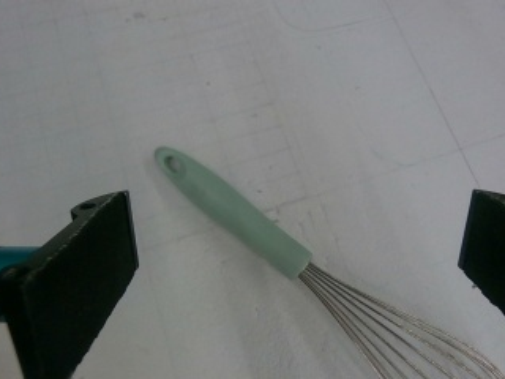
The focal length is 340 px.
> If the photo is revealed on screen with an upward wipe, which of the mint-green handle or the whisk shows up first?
The whisk
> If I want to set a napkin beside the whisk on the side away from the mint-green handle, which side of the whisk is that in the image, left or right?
Right
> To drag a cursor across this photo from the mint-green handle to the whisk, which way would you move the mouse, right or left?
Right
